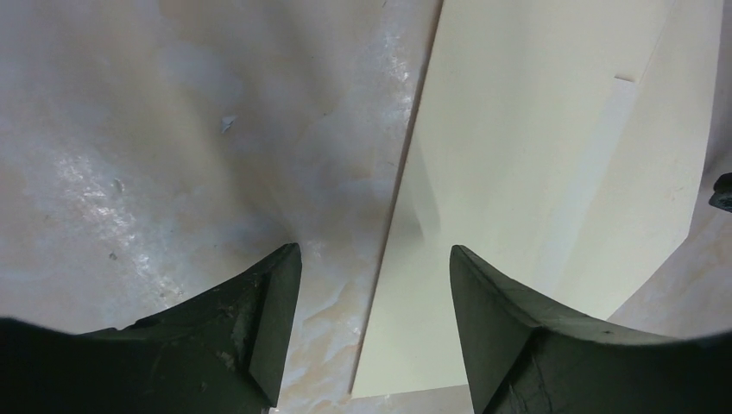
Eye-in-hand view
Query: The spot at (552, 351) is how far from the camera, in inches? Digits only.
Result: 2.5
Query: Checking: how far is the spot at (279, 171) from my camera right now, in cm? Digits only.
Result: 13.8
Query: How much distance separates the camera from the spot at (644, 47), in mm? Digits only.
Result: 166
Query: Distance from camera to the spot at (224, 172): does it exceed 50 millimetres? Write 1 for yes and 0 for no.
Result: 1
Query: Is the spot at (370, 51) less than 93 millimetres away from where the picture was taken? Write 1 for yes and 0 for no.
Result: 0
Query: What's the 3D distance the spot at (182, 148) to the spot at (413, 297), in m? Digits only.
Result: 0.120
